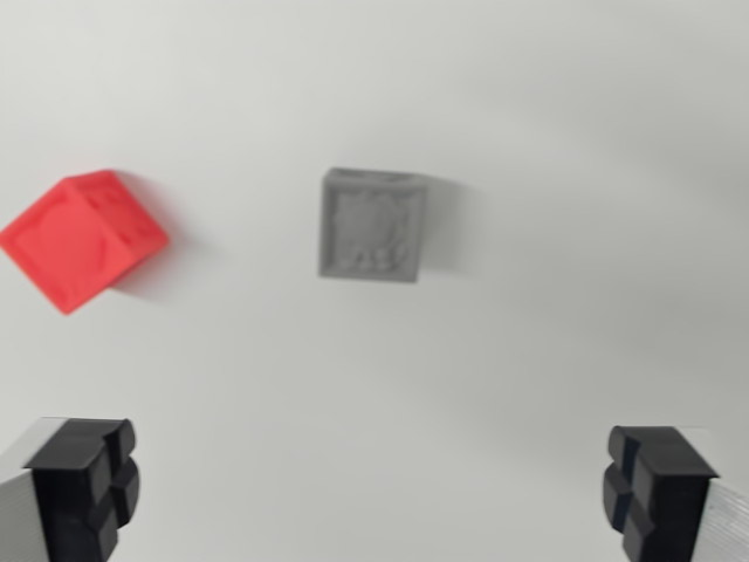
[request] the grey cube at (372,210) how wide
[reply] That'd be about 0.052 m.
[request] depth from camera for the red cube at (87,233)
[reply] Its depth is about 0.312 m.
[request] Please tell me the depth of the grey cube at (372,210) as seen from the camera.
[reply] Approximately 0.310 m.
